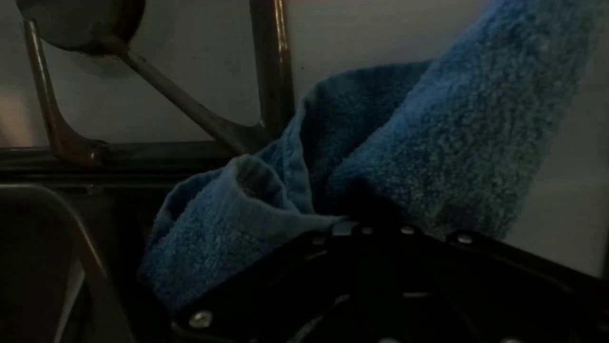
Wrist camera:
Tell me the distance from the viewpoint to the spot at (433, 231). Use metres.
0.136 m
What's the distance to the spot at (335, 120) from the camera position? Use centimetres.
15.8 cm
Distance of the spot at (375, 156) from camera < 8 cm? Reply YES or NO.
NO
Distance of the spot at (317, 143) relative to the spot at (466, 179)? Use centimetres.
6.4 cm
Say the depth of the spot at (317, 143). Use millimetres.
159 mm
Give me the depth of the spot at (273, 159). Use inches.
6.1 in
